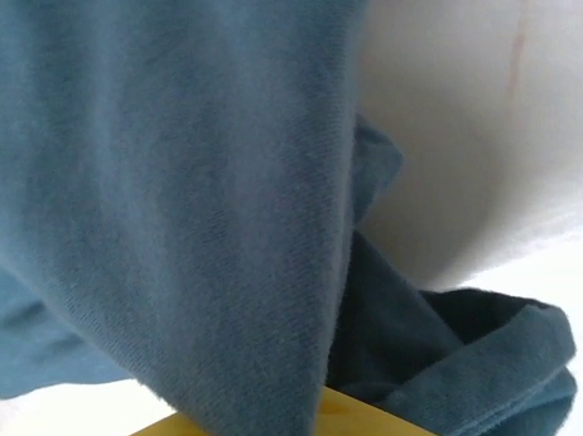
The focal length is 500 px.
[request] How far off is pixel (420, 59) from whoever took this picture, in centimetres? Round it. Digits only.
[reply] 17
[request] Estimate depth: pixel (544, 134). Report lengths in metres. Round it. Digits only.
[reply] 0.17
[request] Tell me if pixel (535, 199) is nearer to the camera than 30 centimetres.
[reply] Yes
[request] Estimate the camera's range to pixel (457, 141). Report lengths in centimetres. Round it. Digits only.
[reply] 18
